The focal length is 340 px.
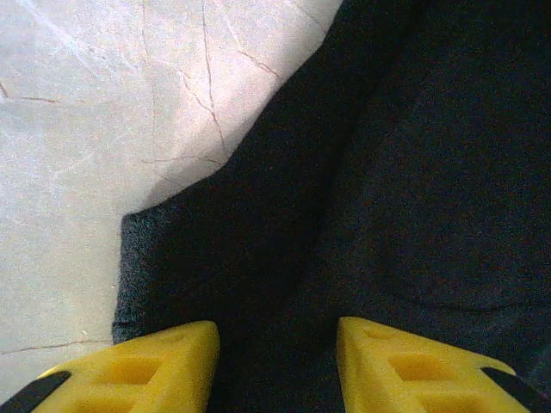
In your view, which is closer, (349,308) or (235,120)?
(235,120)

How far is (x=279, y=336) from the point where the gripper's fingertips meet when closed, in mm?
7

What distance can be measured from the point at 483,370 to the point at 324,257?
0.150 ft

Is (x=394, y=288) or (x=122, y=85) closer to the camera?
(x=122, y=85)

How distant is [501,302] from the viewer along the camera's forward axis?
0.126 meters

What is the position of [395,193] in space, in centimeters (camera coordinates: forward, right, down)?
(10.0, 3.7, -0.4)

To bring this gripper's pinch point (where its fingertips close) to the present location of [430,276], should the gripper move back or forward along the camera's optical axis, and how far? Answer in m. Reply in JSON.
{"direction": "forward", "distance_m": 0.021}

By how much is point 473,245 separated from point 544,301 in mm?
45

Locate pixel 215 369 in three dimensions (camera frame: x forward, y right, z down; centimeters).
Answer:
(9.7, -1.6, 4.7)

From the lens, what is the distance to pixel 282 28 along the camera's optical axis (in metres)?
0.081

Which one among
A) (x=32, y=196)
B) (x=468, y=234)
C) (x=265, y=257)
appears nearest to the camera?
(x=32, y=196)

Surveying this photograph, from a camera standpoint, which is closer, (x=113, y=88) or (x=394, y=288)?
(x=113, y=88)

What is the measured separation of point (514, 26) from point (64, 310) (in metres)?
0.140

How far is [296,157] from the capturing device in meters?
0.087

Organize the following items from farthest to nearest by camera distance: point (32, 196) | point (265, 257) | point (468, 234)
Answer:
point (468, 234)
point (265, 257)
point (32, 196)

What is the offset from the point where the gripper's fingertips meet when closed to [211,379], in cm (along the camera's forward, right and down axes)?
(0.1, -1.7, 1.3)

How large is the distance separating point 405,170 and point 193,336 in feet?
0.242

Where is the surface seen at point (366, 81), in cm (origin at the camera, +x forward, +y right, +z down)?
(9.0, 2.6, -3.4)

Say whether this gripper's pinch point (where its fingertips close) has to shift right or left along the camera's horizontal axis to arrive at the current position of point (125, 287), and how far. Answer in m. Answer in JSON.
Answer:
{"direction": "left", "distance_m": 0.036}

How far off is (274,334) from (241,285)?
20 millimetres

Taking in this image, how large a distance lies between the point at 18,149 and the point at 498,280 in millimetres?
151

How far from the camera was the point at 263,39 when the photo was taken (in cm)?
8.0

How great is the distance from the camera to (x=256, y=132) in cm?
8.4

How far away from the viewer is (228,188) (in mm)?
84

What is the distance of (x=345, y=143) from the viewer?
0.093 meters

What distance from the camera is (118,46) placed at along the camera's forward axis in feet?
0.224

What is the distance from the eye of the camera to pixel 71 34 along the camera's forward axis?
65mm
